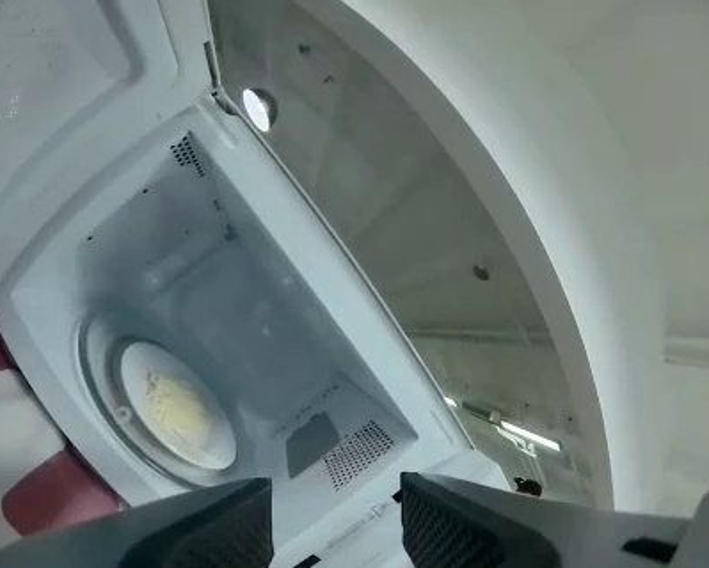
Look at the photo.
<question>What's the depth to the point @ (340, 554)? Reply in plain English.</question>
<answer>Its depth is about 14.3 centimetres.</answer>
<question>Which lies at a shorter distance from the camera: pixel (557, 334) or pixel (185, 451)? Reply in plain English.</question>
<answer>Pixel (185, 451) is closest.</answer>
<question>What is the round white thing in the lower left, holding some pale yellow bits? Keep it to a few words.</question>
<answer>A white plate with food</answer>
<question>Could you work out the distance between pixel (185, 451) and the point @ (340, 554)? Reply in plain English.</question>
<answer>Around 15.4 centimetres, point to point.</answer>
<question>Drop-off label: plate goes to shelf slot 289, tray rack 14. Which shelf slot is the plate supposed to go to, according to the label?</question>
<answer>The label says the plate goes to shelf slot 289.</answer>
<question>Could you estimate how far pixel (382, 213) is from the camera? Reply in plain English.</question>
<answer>Around 412.1 centimetres.</answer>
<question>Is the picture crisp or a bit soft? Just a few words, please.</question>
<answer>A bit soft</answer>
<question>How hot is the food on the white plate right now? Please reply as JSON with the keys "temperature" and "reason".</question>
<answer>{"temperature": null, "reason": "The photo can't show how hot the food is."}</answer>
